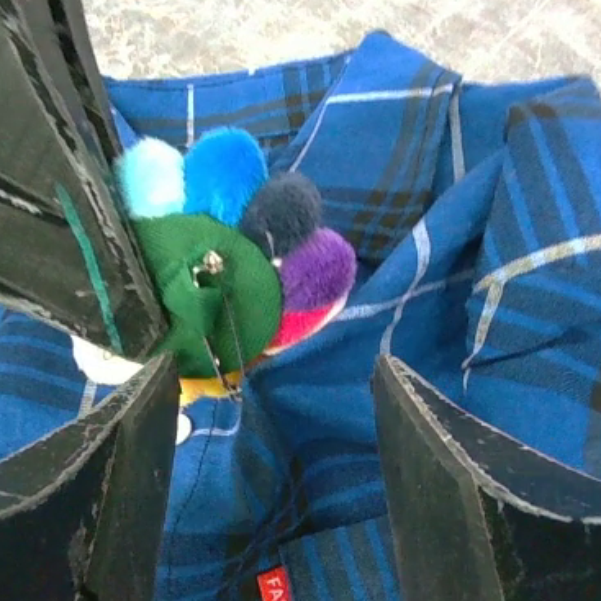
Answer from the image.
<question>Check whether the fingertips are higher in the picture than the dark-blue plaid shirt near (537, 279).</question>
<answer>No.</answer>
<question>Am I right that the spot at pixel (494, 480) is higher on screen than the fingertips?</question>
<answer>No.</answer>
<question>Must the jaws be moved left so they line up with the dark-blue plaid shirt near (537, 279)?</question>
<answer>No</answer>
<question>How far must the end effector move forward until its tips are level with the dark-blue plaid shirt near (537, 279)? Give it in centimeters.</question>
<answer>Approximately 2.6 centimeters.</answer>
